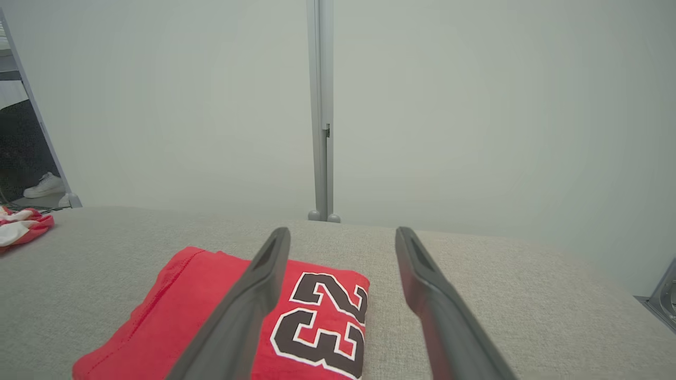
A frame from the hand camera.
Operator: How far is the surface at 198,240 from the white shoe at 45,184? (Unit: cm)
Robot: 186.3
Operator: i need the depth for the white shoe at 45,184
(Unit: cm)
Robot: 145.4
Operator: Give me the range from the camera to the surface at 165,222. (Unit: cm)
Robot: 45.9
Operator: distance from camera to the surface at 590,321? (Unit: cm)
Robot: 26.4
